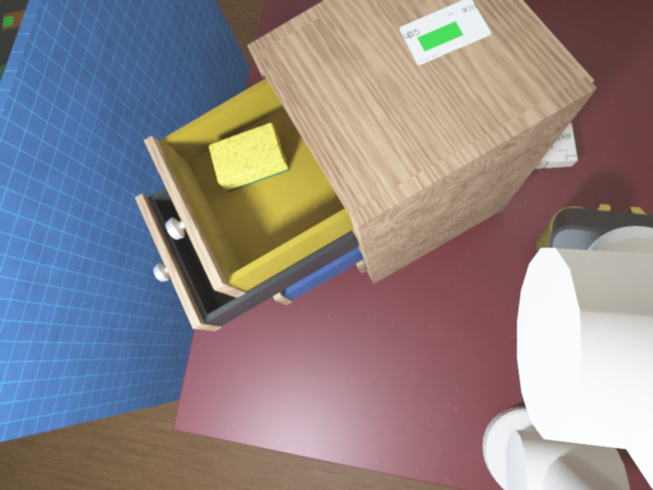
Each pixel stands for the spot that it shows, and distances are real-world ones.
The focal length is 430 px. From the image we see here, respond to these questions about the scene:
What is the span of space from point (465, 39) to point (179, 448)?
1553 millimetres

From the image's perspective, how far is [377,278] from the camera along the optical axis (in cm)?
78.8

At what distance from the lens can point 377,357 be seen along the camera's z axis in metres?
0.794

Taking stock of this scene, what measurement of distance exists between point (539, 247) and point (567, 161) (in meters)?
0.173

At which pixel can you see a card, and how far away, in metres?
(444, 31), 0.483 metres

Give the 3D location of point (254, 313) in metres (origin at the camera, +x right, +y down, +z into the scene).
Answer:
(-0.141, 0.133, 0.847)

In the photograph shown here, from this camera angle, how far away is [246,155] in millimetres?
550

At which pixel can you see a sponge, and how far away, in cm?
(249, 158), 54.8 cm

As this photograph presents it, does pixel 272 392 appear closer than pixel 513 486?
No

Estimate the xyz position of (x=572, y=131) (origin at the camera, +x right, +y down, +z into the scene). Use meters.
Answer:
(0.460, -0.213, 0.810)

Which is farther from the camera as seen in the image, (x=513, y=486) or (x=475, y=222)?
(x=475, y=222)

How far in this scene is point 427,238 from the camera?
691mm

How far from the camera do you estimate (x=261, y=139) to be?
1.810ft

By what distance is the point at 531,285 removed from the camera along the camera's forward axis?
0.272 m

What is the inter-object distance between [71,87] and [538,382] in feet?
2.520

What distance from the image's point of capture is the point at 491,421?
73.2cm

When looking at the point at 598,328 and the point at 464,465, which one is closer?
the point at 598,328

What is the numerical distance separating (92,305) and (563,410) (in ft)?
2.642

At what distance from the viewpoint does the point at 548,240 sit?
2.336 ft
